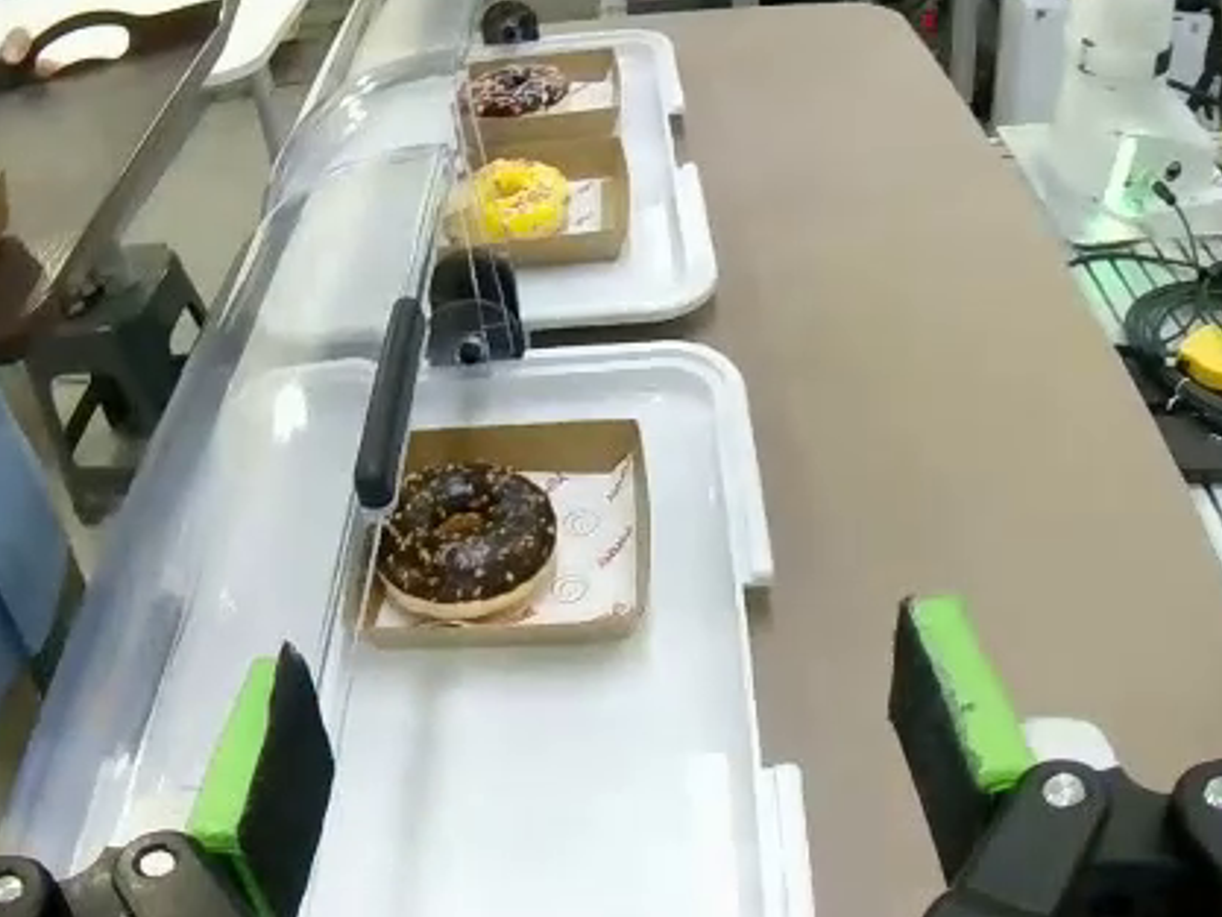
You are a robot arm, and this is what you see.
If the yellow donut at (514, 194) and the chocolate donut at (467, 546) were towed in a line straight toward the camera, would the yellow donut at (514, 194) be in front?
no
Suppose the image is mirrored top-to-bottom; is the chocolate donut at (467, 546) then positioned lower in it than the yellow donut at (514, 194)?
no
